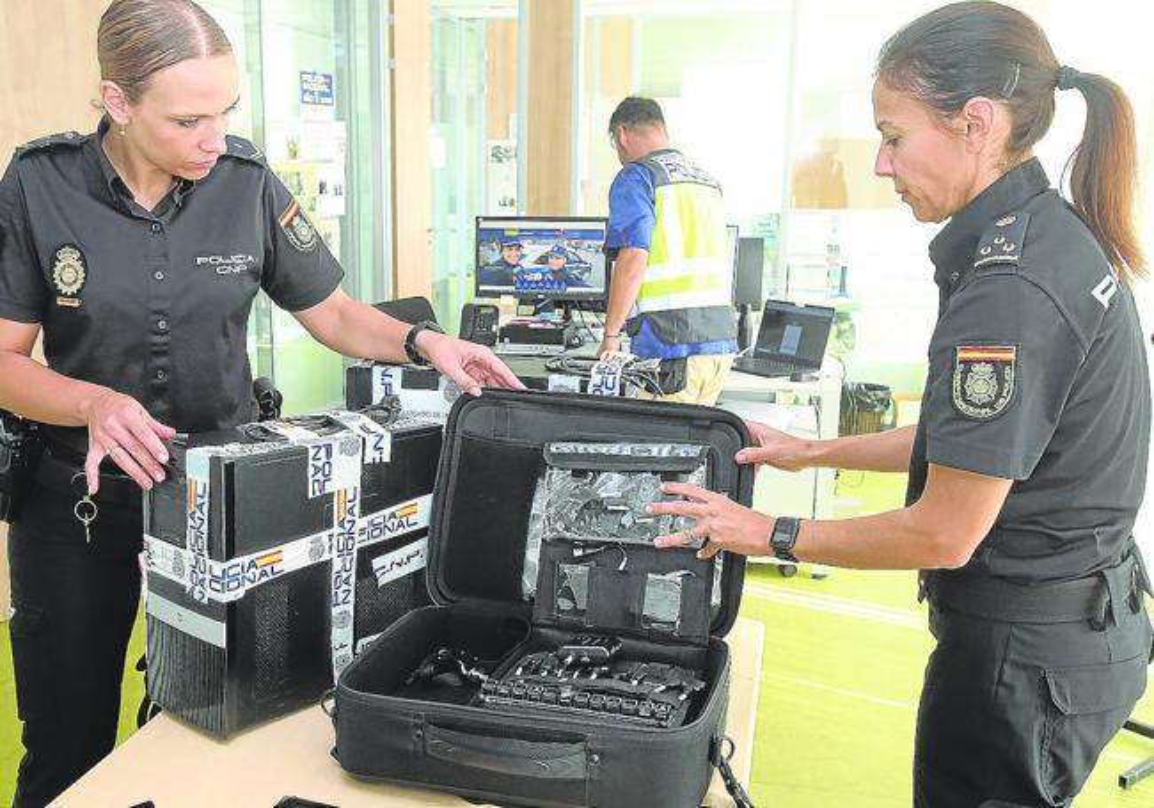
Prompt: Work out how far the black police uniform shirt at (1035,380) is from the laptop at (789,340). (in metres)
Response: 2.49

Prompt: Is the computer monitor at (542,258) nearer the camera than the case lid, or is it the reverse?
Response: case lid

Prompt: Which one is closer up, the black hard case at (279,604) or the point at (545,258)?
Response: black hard case at (279,604)

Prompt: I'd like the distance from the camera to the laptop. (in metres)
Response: 4.63

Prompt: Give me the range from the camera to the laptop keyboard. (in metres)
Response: 4.59

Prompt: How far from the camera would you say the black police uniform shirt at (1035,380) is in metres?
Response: 2.15

